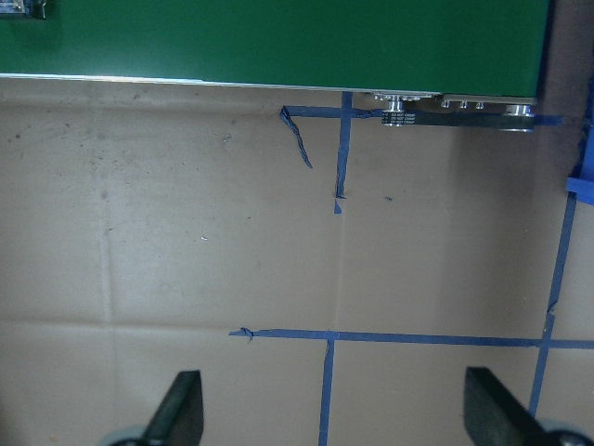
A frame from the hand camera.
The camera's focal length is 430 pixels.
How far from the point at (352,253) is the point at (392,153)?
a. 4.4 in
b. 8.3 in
a
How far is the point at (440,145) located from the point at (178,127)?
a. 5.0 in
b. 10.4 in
b
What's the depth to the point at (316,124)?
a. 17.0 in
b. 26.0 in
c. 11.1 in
a
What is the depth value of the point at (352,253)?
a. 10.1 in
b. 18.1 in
b
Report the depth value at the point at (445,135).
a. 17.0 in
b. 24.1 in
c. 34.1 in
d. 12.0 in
a
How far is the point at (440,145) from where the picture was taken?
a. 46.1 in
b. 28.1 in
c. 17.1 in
c
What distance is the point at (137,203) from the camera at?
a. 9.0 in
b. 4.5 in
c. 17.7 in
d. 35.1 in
c
